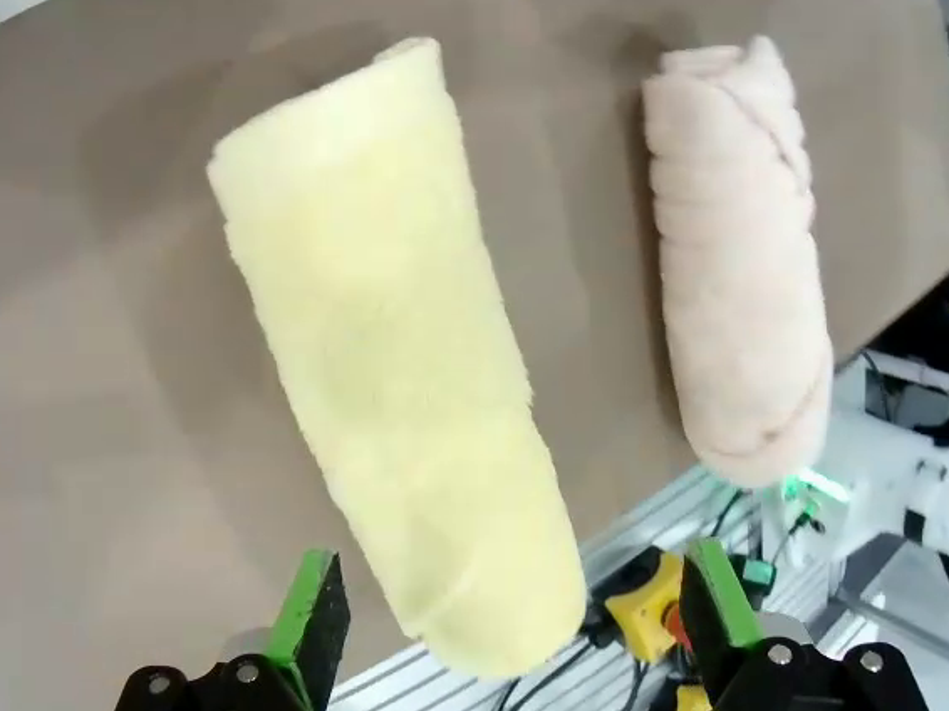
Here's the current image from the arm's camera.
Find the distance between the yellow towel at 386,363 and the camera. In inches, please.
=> 6.7 in
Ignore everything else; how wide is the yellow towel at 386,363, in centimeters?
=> 7.6 cm
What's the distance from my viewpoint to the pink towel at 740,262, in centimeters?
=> 25.0 cm
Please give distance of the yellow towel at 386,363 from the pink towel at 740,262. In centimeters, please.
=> 16.6 cm
